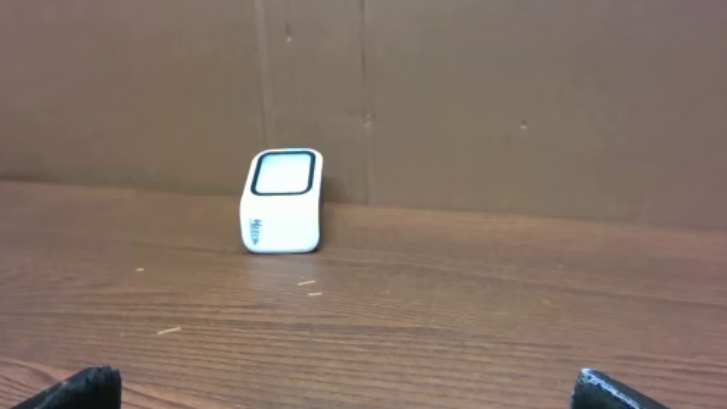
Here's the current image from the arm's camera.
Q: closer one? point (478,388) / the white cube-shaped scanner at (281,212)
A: Point (478,388).
